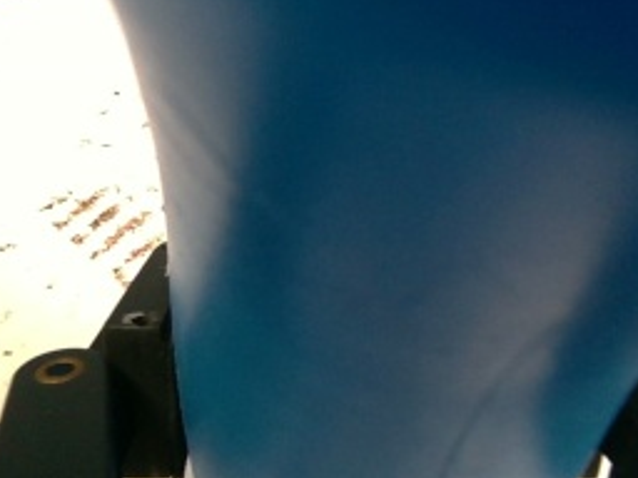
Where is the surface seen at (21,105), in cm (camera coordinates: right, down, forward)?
(-13.9, -6.2, 24.5)

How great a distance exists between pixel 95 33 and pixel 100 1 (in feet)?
0.142

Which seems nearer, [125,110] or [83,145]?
[83,145]

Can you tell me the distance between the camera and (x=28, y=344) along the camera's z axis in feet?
0.524

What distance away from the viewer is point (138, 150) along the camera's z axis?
22.7cm

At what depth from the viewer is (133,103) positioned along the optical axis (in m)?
0.251

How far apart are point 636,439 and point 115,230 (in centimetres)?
17.2

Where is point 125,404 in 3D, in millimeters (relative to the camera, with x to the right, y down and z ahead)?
(-28, 24, 76)

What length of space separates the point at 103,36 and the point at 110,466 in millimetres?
294

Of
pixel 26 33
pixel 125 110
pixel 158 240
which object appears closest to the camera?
pixel 158 240

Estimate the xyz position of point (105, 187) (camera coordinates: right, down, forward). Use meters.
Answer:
(-0.085, -0.020, 0.210)

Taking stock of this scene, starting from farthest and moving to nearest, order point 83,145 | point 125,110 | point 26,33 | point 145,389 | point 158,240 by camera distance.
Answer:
point 26,33
point 125,110
point 83,145
point 158,240
point 145,389

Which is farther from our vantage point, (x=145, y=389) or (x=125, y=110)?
(x=125, y=110)

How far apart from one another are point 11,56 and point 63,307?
0.586 ft

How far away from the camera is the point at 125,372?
0.248 feet

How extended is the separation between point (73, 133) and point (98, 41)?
8.7cm

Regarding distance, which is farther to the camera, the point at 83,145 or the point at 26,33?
the point at 26,33

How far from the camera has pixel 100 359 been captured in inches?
2.91

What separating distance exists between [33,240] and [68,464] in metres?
0.156

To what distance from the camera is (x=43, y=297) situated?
0.172 m

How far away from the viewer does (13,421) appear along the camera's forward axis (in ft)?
0.199

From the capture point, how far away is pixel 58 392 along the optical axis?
0.067m

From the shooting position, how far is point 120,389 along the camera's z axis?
0.076m
